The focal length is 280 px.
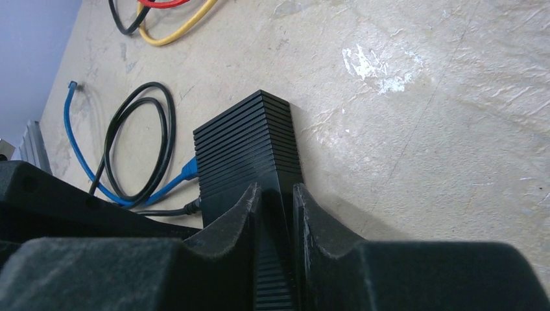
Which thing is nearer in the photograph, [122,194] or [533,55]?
[533,55]

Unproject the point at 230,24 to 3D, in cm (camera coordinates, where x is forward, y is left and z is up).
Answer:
(23.6, 4.2, 11.3)

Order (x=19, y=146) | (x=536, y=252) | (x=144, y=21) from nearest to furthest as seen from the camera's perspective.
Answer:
1. (x=536, y=252)
2. (x=144, y=21)
3. (x=19, y=146)

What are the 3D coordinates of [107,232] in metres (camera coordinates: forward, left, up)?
(0.157, 0.097, -0.041)

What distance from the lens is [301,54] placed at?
0.604ft

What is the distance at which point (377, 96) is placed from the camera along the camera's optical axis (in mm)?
149

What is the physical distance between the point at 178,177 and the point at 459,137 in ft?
0.637

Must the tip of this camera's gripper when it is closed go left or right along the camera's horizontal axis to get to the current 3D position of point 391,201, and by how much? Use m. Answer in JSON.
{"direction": "right", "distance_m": 0.056}

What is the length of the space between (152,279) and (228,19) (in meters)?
0.248

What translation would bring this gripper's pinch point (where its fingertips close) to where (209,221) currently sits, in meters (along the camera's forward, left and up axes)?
(0.026, 0.042, -0.012)

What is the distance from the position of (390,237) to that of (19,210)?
16.9cm

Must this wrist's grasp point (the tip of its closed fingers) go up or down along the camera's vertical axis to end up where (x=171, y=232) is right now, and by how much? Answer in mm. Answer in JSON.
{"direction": "down", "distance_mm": 21}

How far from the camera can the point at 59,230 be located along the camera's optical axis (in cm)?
14.3

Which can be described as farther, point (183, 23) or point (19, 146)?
point (19, 146)

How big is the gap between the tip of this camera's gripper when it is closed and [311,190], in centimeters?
2.7

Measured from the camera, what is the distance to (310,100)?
0.571 feet

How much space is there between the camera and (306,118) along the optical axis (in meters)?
0.174

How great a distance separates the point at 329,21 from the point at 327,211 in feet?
0.383

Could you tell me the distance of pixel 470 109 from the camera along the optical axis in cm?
12.2

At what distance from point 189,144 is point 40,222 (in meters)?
0.125

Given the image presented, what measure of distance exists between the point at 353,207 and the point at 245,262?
0.083m

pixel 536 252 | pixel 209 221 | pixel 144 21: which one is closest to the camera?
pixel 536 252

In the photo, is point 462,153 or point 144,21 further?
point 144,21

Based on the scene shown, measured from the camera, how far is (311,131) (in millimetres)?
171

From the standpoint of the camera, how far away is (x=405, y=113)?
0.139 meters

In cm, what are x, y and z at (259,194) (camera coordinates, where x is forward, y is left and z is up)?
(14.3, 1.1, -1.8)

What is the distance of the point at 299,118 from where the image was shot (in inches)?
7.00
